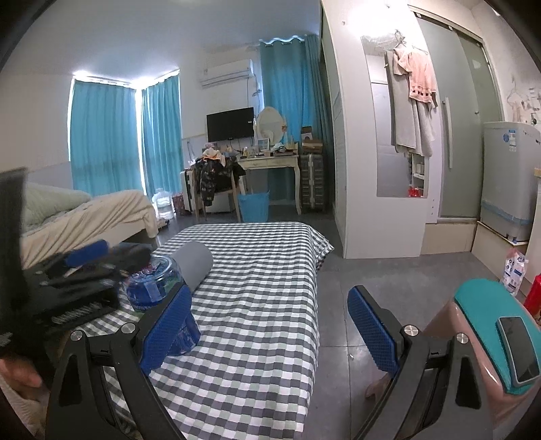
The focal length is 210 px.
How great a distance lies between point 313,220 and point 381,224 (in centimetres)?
101.2

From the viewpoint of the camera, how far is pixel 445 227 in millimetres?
1147

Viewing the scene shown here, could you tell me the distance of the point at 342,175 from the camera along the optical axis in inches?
57.62

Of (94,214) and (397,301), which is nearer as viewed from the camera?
(397,301)

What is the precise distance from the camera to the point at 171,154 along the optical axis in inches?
123.42

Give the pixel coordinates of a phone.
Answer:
(517, 349)

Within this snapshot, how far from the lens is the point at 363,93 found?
0.985 m

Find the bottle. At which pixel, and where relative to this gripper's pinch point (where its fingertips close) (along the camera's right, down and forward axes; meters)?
(156, 281), offset (-0.110, 0.014, 0.044)

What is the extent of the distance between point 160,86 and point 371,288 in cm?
420.3

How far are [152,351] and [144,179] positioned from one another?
4115mm

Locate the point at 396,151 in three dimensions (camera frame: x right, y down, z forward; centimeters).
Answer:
(78.6, -47.6, 106.5)

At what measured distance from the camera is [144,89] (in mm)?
2786

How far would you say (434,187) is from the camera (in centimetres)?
109.3

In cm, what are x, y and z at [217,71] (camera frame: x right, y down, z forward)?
(-77.4, -228.6, 235.4)

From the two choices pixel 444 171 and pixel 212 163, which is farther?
pixel 212 163

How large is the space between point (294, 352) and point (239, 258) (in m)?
0.260

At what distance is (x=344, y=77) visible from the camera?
0.974 metres

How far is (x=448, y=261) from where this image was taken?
43.32 inches

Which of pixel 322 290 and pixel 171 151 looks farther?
pixel 171 151

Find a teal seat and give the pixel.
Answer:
(487, 304)
